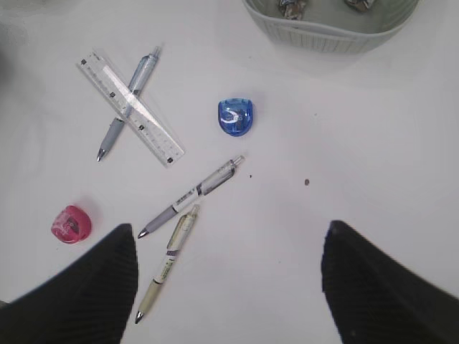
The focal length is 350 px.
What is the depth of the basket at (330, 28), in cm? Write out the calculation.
Actual span ≈ 12.2 cm
Edges: (259, 26), (402, 26)
Span in the image = 402 − 259 = 143 px
Distance = focal length × actual span ÷ span in the image = 350 × 12.2 ÷ 143 = 29.9 cm
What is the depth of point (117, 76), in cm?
41.6
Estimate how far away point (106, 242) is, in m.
0.102
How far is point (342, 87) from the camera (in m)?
0.370
